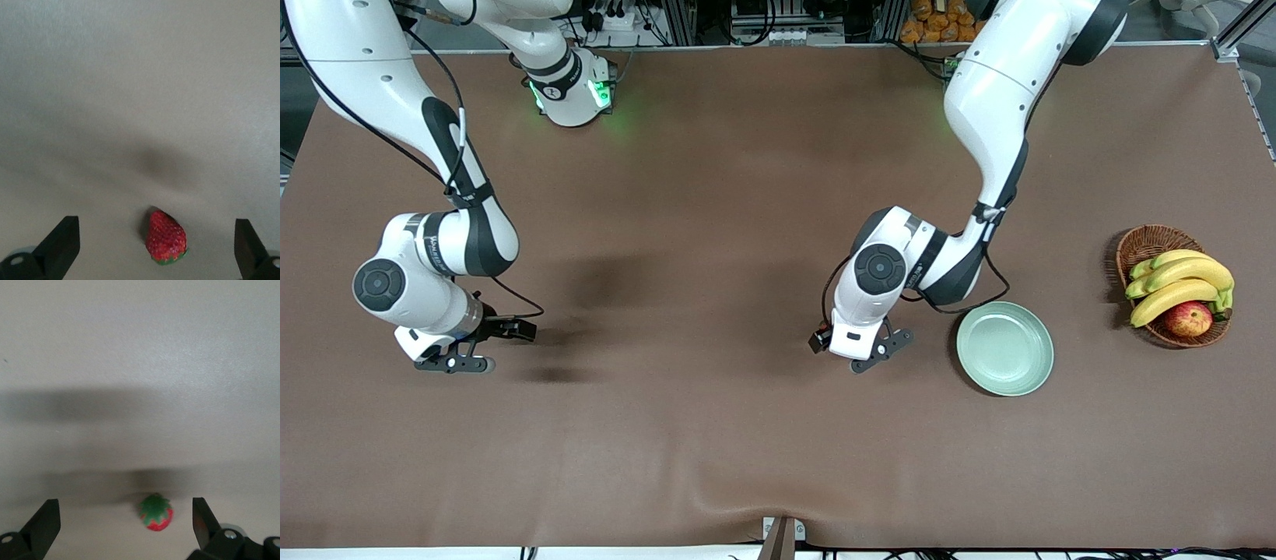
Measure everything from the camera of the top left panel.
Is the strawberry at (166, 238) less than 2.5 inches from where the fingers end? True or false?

true

